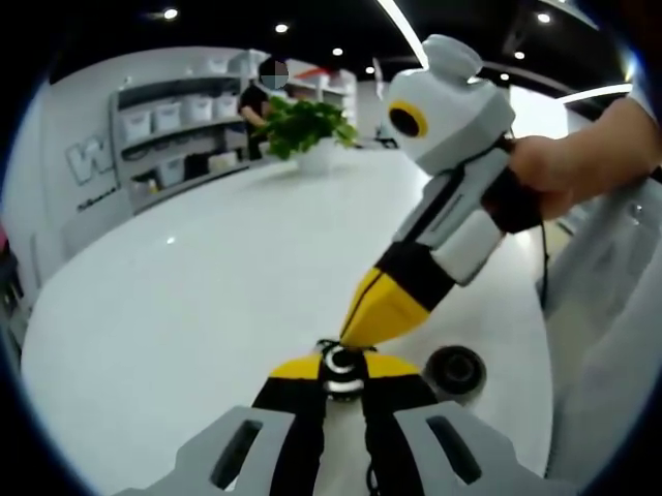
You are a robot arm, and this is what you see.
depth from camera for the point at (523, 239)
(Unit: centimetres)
26.9 cm
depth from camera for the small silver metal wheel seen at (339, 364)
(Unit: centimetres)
12.1 cm
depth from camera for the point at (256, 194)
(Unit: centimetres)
56.7 cm
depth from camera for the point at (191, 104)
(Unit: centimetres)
129.4 cm
